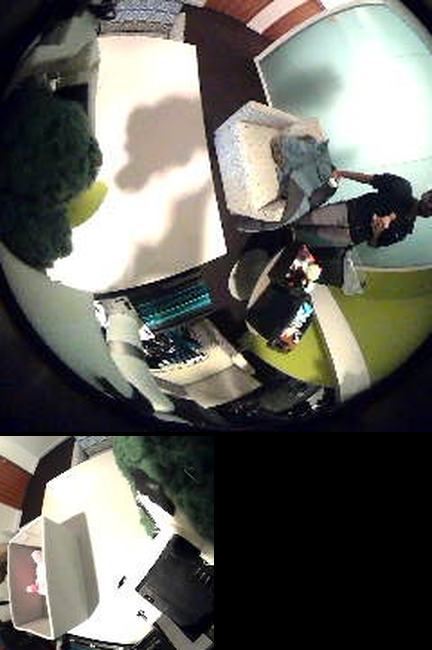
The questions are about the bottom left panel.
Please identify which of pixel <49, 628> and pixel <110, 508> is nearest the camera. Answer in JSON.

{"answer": "pixel <49, 628>"}

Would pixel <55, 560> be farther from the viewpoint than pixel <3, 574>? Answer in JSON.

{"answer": false}

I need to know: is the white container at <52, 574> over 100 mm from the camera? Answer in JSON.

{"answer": true}

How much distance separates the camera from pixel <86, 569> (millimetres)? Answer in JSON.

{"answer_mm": 372}

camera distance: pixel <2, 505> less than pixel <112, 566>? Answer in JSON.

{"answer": false}

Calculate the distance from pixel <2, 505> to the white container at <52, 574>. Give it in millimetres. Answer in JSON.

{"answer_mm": 3024}

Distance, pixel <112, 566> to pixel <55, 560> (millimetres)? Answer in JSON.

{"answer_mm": 170}

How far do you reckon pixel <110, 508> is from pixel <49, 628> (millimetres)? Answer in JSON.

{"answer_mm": 439}

